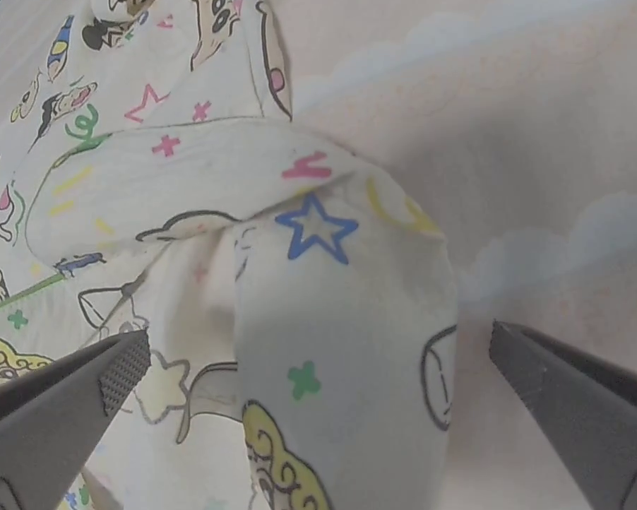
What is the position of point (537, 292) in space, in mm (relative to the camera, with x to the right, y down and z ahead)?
(57, 12, 90)

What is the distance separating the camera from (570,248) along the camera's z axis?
87 millimetres

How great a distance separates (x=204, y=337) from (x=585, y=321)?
0.116 m

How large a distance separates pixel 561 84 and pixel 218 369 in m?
0.141

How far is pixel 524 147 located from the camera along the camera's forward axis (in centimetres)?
9.3

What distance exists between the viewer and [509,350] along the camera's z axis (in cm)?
8.5

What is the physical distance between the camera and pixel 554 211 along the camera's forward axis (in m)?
0.089

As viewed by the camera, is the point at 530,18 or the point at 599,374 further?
the point at 530,18

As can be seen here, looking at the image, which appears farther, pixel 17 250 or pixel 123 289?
pixel 17 250

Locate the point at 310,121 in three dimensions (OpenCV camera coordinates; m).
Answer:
(-0.003, -0.046, 0.122)

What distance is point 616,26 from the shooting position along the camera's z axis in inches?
3.20

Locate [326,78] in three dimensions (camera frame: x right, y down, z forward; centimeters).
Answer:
(0.3, -6.3, 12.1)

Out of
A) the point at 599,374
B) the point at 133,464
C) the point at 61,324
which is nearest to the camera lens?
the point at 599,374

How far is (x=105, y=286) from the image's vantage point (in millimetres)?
145

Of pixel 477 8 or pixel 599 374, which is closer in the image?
pixel 599 374

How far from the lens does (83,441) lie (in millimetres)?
68

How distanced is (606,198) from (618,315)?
0.100 ft

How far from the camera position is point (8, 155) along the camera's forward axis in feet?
0.768

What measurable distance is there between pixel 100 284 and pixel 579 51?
199 millimetres

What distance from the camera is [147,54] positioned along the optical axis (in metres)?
0.158

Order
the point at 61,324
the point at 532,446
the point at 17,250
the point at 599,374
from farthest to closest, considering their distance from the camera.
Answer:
1. the point at 17,250
2. the point at 61,324
3. the point at 532,446
4. the point at 599,374

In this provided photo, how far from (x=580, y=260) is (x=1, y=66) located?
565 millimetres

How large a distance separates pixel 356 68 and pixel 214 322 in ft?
0.335
